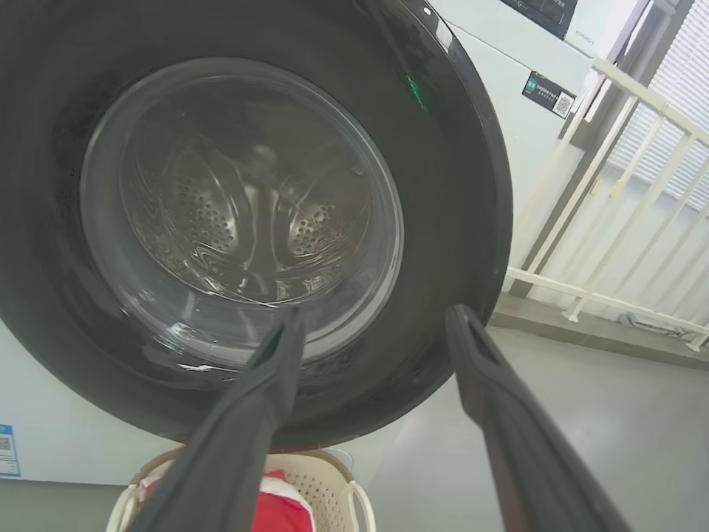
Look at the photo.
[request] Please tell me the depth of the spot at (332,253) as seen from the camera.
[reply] 0.419 m.
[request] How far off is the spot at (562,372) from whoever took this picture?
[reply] 1.354 m.
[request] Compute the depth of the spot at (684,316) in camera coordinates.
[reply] 1.804 m.
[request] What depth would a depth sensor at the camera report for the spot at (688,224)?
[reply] 1.501 m.
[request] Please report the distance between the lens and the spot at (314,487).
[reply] 0.538 m.
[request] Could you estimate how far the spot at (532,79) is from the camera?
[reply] 0.351 m.
